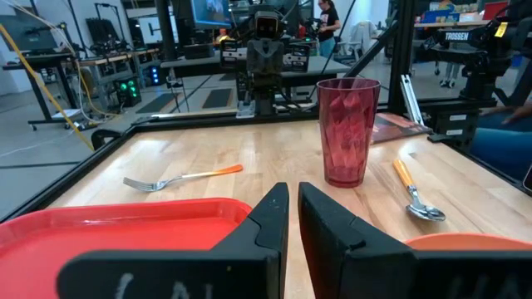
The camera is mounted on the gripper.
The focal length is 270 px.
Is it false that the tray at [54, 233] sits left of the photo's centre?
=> no
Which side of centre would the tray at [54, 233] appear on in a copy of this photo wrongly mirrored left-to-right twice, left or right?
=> left
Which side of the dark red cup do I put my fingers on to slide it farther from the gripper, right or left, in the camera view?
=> left
